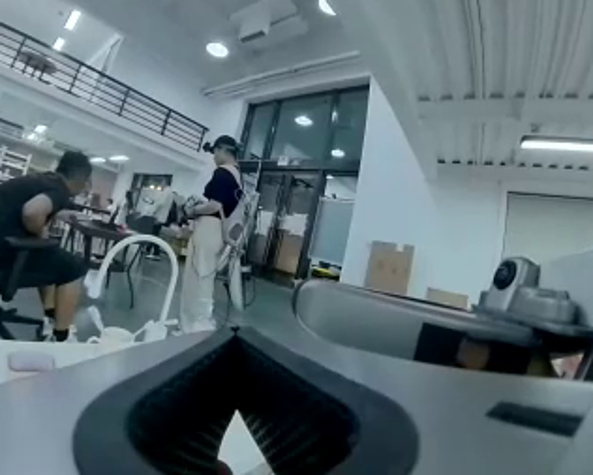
1. what's the gap in depth from the soap near (30, 359) to the surface at (289, 40)
Measure in feet.
The surface at (289, 40) is farther by 16.1 ft.
2. Work out whether the surface at (436, 156) or the surface at (449, 104) is the more distant one.
The surface at (436, 156) is farther.
3. Estimate the camera's range to the surface at (259, 293). Measure in feet.
Around 14.5 ft.
